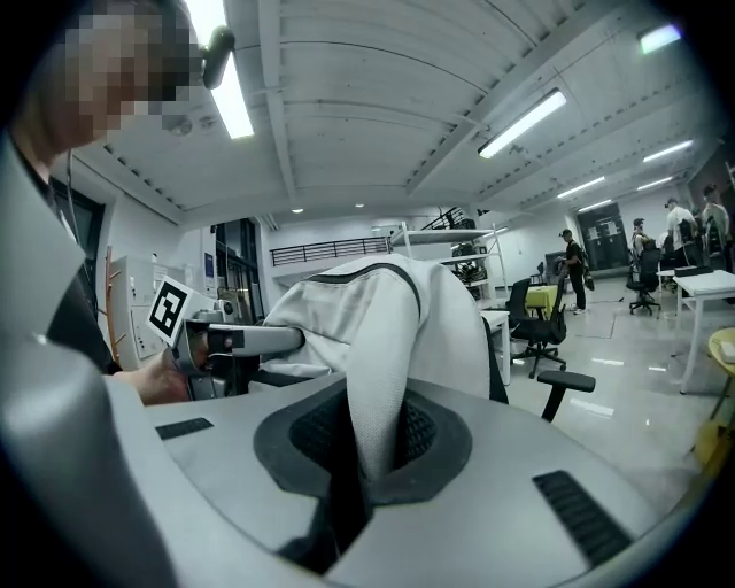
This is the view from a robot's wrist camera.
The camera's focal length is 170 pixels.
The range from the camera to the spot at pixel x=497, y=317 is 55.1 in.
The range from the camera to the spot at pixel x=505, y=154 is 77.9 in.
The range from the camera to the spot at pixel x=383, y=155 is 82.4 in.
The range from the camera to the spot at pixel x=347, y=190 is 108.1 in.
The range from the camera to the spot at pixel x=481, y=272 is 108.1 in.
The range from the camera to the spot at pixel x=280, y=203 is 95.9 in.
